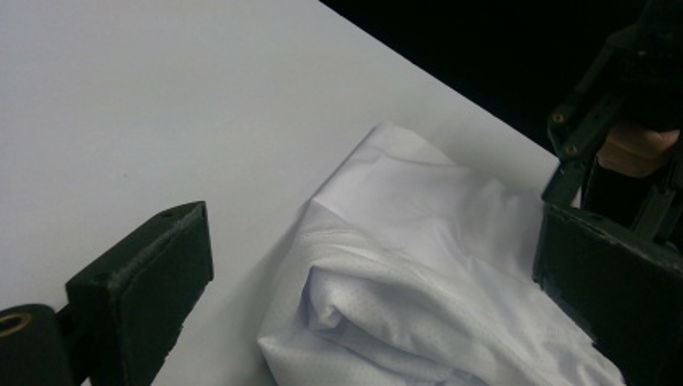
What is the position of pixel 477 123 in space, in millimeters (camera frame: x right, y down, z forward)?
(156, -81, 402)

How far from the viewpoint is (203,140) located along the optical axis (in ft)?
0.673

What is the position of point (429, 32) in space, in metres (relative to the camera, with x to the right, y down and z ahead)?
(0.125, -0.230, 0.498)

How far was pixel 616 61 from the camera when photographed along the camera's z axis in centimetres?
19.2

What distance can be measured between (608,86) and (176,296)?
0.238 m

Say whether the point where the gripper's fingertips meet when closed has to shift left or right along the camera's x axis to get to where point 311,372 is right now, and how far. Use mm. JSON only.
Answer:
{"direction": "left", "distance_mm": 21}

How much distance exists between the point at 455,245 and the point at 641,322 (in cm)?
17.0

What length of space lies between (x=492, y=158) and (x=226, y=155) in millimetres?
262

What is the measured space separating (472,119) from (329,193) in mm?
264

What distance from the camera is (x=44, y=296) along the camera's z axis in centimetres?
12.1

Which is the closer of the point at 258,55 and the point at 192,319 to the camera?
the point at 192,319

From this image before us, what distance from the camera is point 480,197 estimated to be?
0.284 m

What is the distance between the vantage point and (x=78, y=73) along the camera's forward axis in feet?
0.655

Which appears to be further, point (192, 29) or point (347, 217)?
point (192, 29)

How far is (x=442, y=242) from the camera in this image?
229 millimetres

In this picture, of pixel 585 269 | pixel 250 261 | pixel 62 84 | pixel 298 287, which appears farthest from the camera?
pixel 62 84

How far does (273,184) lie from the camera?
0.205 metres

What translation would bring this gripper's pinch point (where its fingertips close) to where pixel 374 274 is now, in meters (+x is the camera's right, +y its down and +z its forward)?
(0.003, 0.023, 0.016)

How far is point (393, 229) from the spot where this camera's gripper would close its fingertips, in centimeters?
10.7

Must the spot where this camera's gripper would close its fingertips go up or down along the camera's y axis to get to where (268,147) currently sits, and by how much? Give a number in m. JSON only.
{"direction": "up", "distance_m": 0.037}

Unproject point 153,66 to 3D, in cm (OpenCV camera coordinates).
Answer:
(-12.6, -8.5, 23.3)

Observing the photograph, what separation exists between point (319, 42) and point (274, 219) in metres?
0.264

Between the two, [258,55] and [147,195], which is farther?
[258,55]

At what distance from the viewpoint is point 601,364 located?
20.5 centimetres

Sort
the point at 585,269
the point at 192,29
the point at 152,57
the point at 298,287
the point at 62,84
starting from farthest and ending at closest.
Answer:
the point at 192,29
the point at 152,57
the point at 62,84
the point at 298,287
the point at 585,269

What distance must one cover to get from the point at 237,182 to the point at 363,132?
0.127 meters

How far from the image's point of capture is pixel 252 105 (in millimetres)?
249
